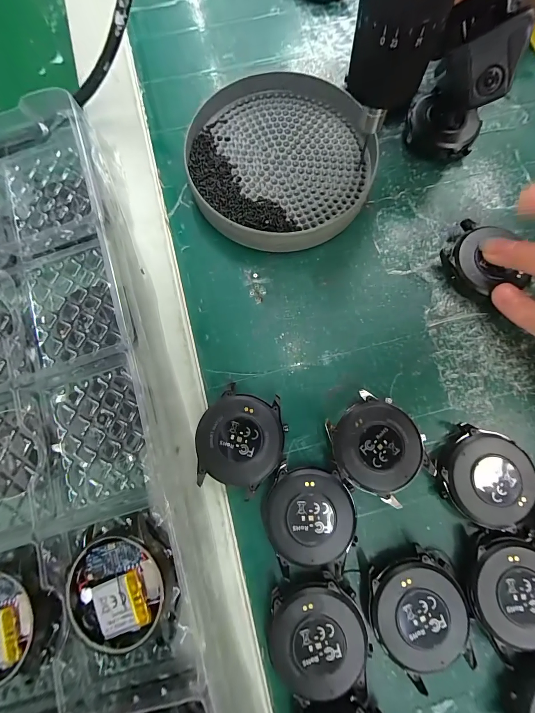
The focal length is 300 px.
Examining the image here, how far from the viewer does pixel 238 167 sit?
188 mm

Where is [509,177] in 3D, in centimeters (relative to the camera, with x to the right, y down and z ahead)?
(15.6, -11.6, 19.3)

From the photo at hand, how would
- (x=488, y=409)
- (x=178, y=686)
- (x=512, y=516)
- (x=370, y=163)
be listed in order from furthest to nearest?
(x=370, y=163)
(x=488, y=409)
(x=512, y=516)
(x=178, y=686)

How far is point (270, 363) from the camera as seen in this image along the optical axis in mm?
172

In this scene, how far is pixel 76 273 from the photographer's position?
16.5 centimetres

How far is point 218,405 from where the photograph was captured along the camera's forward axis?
0.158 m

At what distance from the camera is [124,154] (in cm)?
19.6

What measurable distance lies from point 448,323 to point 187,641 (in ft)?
0.674

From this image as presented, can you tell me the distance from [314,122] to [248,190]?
0.066 m

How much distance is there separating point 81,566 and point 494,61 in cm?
29.9

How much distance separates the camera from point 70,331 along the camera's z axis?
0.162 metres

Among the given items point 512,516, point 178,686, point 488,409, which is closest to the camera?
point 178,686

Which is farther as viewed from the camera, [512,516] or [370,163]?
[370,163]

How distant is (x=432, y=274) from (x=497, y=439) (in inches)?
3.86

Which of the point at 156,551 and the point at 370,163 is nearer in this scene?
the point at 156,551

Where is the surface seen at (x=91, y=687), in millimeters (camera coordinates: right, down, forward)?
(-76, 142, 128)

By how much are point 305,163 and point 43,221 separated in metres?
0.160

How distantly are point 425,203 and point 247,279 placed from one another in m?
0.125

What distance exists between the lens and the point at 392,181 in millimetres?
195

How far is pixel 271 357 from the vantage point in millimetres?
174

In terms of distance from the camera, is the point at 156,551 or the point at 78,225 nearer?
the point at 156,551

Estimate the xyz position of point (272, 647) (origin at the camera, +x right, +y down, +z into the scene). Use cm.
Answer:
(0.2, 13.2, 13.6)

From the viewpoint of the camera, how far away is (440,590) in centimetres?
13.8
